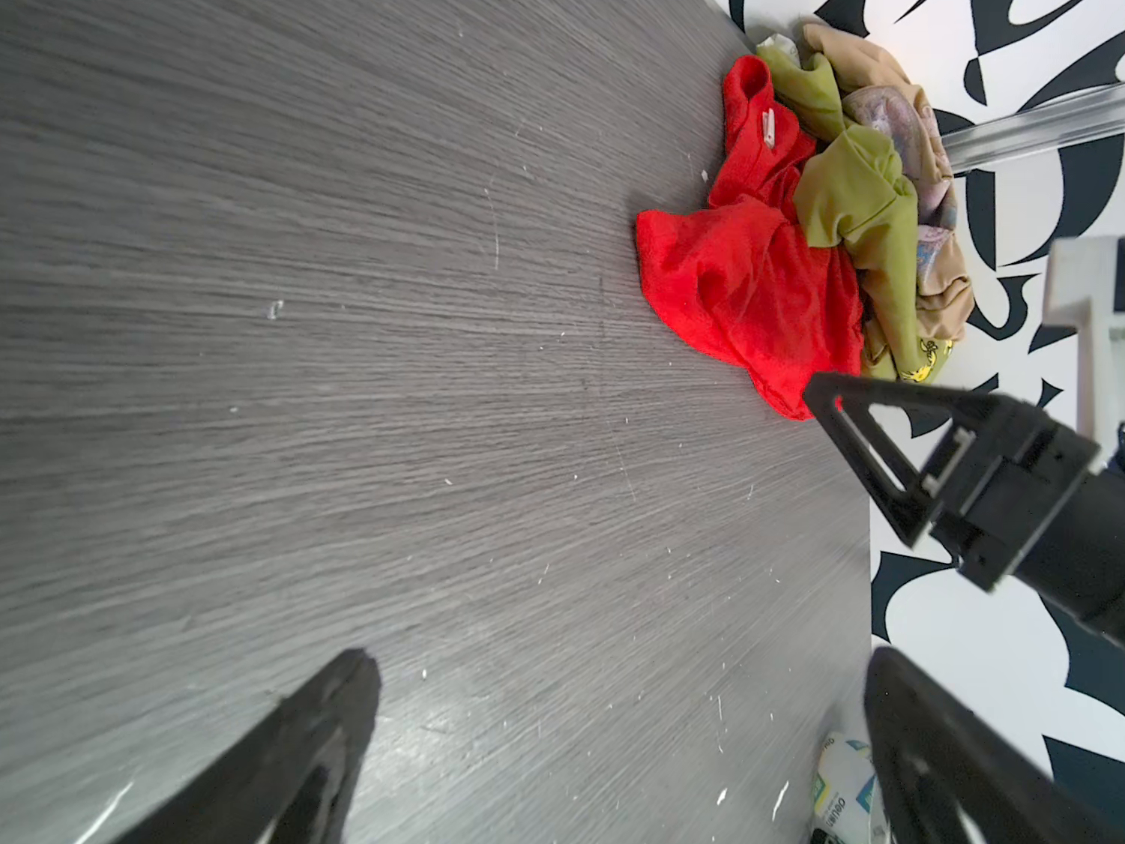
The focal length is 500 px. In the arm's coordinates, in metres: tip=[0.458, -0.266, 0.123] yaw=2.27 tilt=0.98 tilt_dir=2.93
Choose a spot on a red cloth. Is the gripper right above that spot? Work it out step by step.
Red cloth: pixel (757, 295)
Where the gripper would land: (359, 581)
Offset right in the picture ≈ 0.237 m
Offset up in the picture ≈ 0.128 m
Picture right, in the arm's axes = (cos(yaw), sin(yaw)) = (cos(2.27), sin(2.27)) = (-0.644, 0.765)
Picture up, in the arm's axes = (-sin(yaw), cos(yaw)) = (-0.765, -0.644)
Move = offset right · picture right + offset up · picture up = 0.237 · (-0.644, 0.765) + 0.128 · (-0.765, -0.644) = (-0.251, 0.099) m
Goal = tip + move = (0.458, -0.266) + (-0.251, 0.099) = (0.207, -0.167) m
Length of the move = √((-0.251)² + 0.099²) = 0.270 m
Lined up (within 0.02 m)? 0.270 ≥ 0.02, so no
